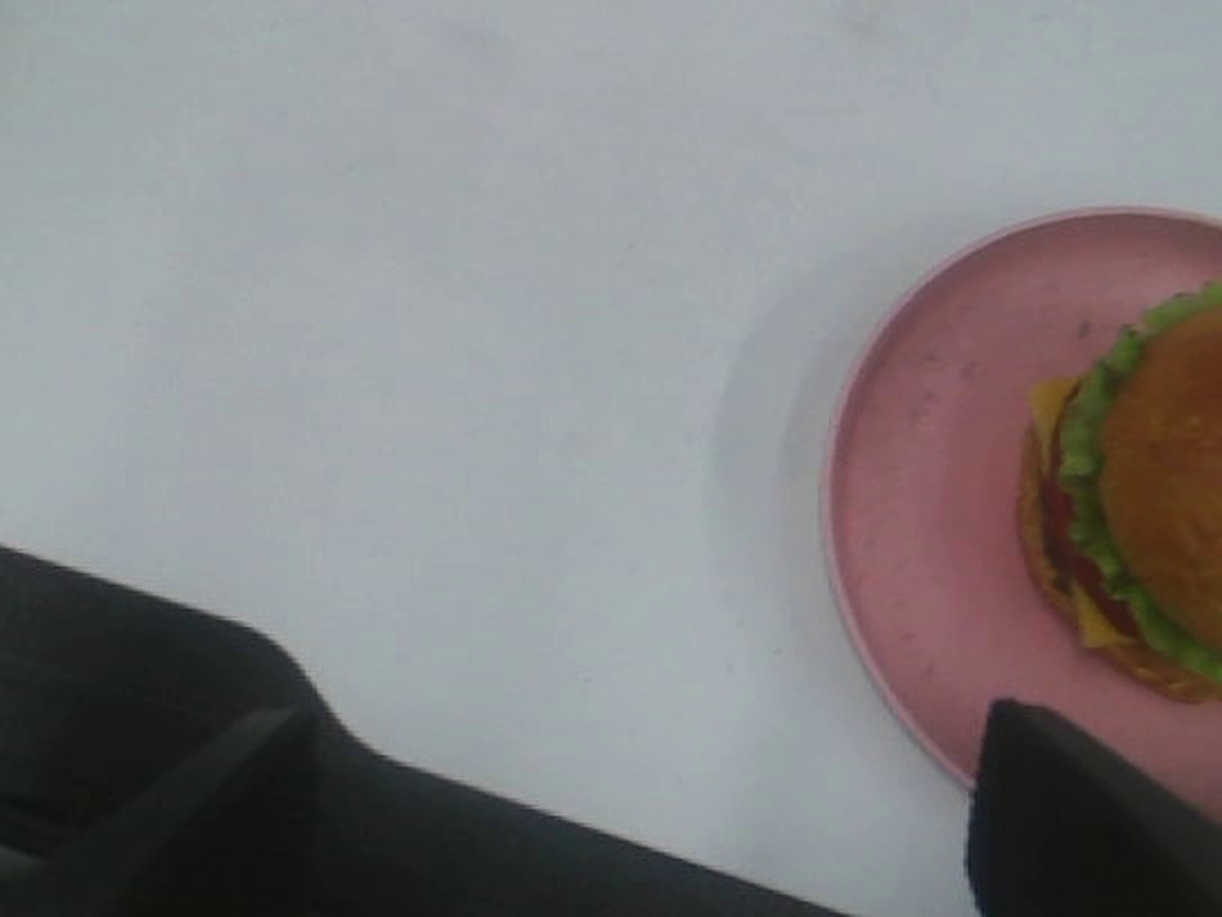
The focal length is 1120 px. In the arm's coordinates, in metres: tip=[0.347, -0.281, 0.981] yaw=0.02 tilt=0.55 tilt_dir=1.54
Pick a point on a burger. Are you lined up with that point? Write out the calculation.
Burger: pixel (1193, 506)
Going straight down, the gripper lands at: (601, 735)
Gap right in the picture ~ 0.146 m
Gap up in the picture ~ 0.059 m
Picture right, in the arm's axes = (cos(yaw), sin(yaw)) = (cos(0.02), sin(0.02)) = (1.000, 0.020)
Picture up, in the arm's axes = (-sin(yaw), cos(yaw)) = (-0.020, 1.000)
Move = gap right * picture right + gap up * picture up = 0.146 * (1.000, 0.020) + 0.059 * (-0.020, 1.000) = (0.145, 0.062) m
Target = tip + move = (0.347, -0.281) + (0.145, 0.062) = (0.492, -0.219) m
Length of the move = sqrt(0.145**2 + 0.062**2) = 0.158 m
Lined up (within 0.02 m)? 0.158 >= 0.02, so no
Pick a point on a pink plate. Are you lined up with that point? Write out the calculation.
Pink plate: pixel (953, 630)
Going straight down, the gripper lands at: (601, 735)
Gap right in the picture ~ 0.112 m
Gap up in the picture ~ 0.033 m
Picture right, in the arm's axes = (cos(yaw), sin(yaw)) = (cos(0.02), sin(0.02)) = (1.000, 0.020)
Picture up, in the arm's axes = (-sin(yaw), cos(yaw)) = (-0.020, 1.000)
Move = gap right * picture right + gap up * picture up = 0.112 * (1.000, 0.020) + 0.033 * (-0.020, 1.000) = (0.111, 0.035) m
Target = tip + move = (0.347, -0.281) + (0.111, 0.035) = (0.458, -0.246) m
Length of the move = sqrt(0.111**2 + 0.035**2) = 0.116 m
Lined up (within 0.02 m)? 0.116 >= 0.02, so no
